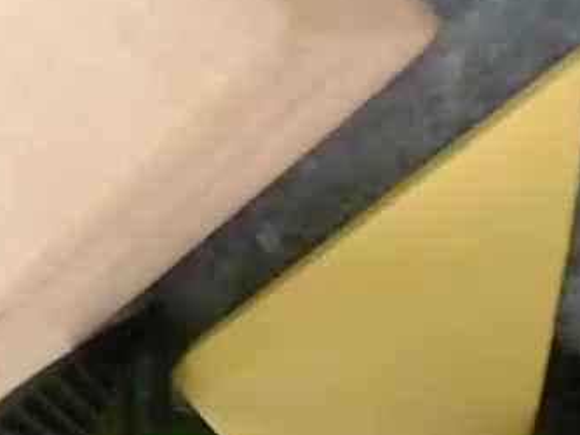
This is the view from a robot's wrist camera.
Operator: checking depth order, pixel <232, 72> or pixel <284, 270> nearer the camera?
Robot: pixel <232, 72>
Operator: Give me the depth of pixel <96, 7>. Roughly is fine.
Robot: It's 9 centimetres away.
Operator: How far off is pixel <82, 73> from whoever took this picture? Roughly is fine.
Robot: It's 9 centimetres away.
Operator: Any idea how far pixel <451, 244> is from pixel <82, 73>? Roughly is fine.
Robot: About 5 centimetres apart.
